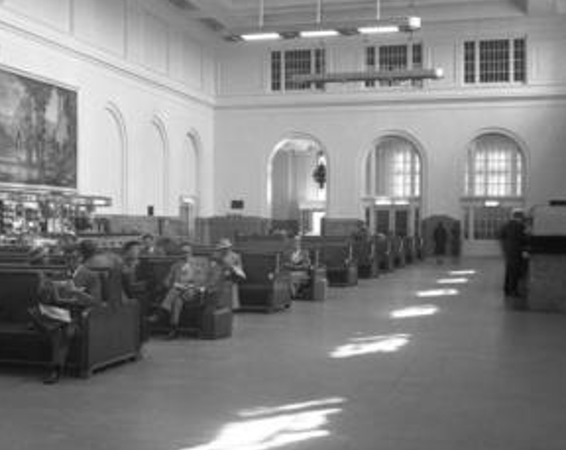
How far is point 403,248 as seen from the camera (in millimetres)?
28230

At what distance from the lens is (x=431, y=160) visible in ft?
114

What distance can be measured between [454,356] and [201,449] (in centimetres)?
448

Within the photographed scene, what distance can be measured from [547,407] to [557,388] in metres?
0.83

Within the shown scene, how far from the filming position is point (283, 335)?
11231 millimetres

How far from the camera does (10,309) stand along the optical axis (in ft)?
28.4

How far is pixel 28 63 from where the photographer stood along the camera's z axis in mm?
21895

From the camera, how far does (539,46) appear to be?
3364cm

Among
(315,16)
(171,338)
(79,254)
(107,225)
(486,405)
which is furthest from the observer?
(315,16)

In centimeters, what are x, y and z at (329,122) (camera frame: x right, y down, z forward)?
(168, -379, 3559)

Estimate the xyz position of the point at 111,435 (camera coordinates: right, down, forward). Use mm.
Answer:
(-1087, 1323, 6053)

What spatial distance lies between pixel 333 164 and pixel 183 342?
25.5 m

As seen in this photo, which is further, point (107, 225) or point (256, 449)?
point (107, 225)

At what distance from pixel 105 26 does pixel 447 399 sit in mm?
20488

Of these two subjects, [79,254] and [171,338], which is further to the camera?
[171,338]

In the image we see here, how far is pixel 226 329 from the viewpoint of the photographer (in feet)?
35.9

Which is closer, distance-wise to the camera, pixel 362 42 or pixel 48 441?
pixel 48 441

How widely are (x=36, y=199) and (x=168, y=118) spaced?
1025 centimetres

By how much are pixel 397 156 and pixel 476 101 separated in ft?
11.3

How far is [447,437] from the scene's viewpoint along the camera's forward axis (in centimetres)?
627

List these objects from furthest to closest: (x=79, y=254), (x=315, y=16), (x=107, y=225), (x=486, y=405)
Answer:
(x=315, y=16) > (x=107, y=225) > (x=79, y=254) > (x=486, y=405)

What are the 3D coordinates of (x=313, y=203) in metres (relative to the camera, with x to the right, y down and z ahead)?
(1.25, -0.93, 40.85)

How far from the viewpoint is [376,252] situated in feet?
74.8
